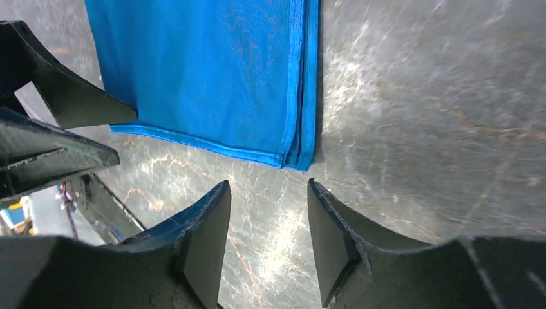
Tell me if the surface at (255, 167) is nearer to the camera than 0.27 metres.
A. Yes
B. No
A
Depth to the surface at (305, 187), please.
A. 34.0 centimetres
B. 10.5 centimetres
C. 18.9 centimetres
C
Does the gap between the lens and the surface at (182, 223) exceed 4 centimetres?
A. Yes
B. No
A
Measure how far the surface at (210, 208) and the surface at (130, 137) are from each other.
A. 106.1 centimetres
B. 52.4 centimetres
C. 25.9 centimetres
C
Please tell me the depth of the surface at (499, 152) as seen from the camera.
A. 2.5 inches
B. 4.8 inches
B
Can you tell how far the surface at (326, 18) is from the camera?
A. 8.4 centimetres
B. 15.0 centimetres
B
